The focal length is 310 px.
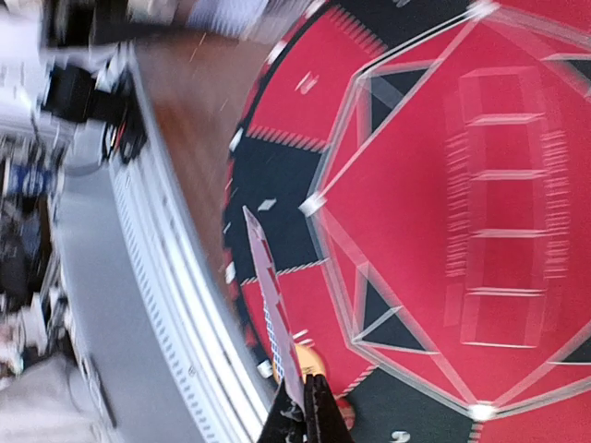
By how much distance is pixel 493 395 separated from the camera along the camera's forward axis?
161 mm

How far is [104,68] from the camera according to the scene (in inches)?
19.89

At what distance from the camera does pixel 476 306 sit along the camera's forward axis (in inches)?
6.88

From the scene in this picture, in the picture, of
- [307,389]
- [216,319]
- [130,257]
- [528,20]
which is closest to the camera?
[307,389]

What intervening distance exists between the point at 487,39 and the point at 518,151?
0.086 m

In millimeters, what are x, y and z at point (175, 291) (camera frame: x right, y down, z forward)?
(-144, 84, 340)

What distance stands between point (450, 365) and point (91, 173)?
2.033 ft

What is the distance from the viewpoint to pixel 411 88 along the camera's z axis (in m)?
0.204

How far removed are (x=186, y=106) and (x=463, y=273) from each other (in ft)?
1.115

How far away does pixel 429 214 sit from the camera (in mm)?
196

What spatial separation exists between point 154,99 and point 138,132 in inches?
2.09

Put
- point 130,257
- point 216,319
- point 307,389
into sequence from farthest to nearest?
point 130,257, point 216,319, point 307,389

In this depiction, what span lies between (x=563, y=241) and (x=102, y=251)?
0.584 metres

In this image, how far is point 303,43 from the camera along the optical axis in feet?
0.838

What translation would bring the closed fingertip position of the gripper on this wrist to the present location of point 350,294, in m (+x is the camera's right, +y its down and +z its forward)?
(0.036, 0.001, 0.132)

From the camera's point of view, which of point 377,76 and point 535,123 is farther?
point 377,76

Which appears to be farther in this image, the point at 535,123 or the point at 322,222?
the point at 322,222

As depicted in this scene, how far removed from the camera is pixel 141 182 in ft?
1.283

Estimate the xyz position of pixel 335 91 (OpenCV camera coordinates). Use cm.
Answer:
(2.9, -10.2, 23.7)

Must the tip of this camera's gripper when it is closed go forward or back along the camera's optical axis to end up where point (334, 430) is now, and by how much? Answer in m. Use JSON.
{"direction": "back", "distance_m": 0.031}

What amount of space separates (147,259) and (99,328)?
25.1cm

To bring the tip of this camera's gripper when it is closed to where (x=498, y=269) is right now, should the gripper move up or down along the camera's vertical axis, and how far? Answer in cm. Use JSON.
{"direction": "up", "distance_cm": 2.3}

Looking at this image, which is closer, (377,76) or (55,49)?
(55,49)

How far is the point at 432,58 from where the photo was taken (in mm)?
194

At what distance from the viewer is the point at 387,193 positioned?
21.2 cm

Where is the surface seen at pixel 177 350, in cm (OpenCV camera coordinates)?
(-14.5, 15.6, 33.2)

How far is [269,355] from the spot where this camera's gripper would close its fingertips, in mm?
184
